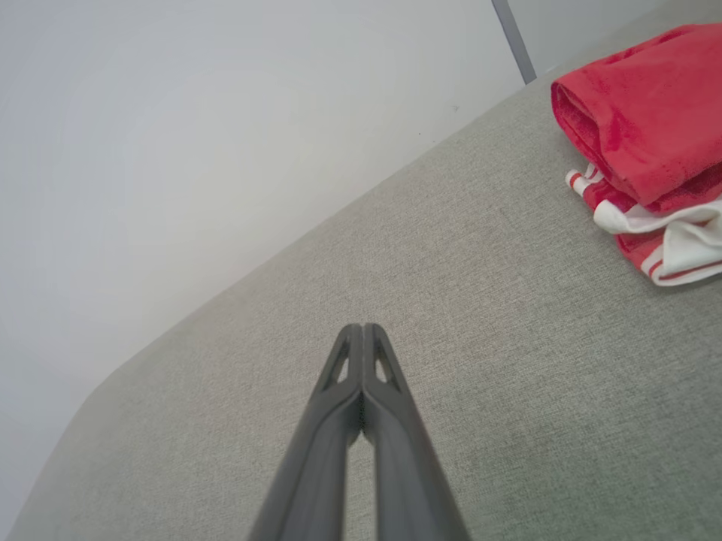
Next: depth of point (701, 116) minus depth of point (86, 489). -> -20.2cm
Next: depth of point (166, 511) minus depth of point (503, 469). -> 11.1cm
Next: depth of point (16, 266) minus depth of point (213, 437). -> 34.7cm
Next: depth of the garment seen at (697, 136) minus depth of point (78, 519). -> -18.5cm
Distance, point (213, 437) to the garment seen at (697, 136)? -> 34.6cm
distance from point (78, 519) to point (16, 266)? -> 50.4cm
